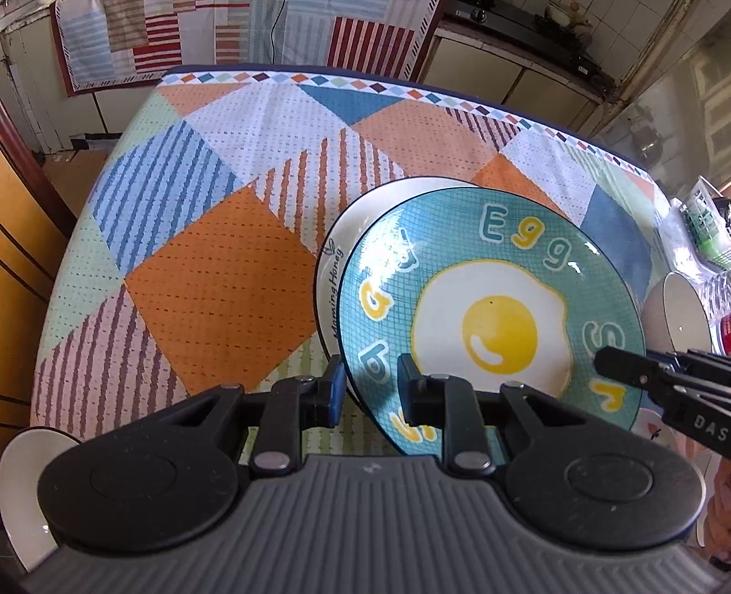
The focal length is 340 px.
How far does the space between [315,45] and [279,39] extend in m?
0.116

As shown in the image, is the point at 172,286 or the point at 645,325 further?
the point at 645,325

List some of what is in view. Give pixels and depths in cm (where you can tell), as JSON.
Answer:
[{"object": "tablecloth", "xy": [206, 283], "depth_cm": 21.4}, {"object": "white plate", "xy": [338, 256]}, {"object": "egg plate", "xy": [494, 320], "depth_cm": 18.9}]

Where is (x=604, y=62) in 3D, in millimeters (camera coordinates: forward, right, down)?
(922, 964, -901)

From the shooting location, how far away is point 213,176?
0.829 feet

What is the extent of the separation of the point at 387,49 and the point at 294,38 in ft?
0.982

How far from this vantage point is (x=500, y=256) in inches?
8.01

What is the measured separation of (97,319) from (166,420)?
18.1 centimetres

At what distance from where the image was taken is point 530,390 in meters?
0.091

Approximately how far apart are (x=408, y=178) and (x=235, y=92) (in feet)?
0.733

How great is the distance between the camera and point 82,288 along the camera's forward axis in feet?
0.615

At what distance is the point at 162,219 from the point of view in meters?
0.226

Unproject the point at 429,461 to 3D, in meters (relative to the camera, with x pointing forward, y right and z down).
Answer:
(0.061, 0.012, 0.036)

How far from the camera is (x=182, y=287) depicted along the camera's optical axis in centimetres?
20.9

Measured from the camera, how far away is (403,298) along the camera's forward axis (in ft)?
0.587

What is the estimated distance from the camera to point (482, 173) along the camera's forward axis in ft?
1.047

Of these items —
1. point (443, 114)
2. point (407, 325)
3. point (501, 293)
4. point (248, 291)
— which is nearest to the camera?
point (407, 325)

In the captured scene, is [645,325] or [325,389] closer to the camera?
[325,389]
